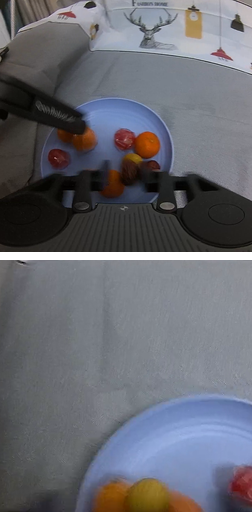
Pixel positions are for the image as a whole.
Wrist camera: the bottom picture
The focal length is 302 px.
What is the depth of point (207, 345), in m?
0.288
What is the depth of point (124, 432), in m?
0.218
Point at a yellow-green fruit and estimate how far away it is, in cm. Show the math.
Position in the image: (148, 499)
Endpoints: (126, 501), (169, 501)
Apparent size = 169 - 126 = 43 px
Real size ≈ 2.6 cm
Distance from the camera = focal length · real size / apparent size = 302 · 2.6 / 43 = 18.3 cm
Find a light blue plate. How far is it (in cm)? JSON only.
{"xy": [202, 431], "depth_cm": 23.6}
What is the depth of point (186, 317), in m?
0.302
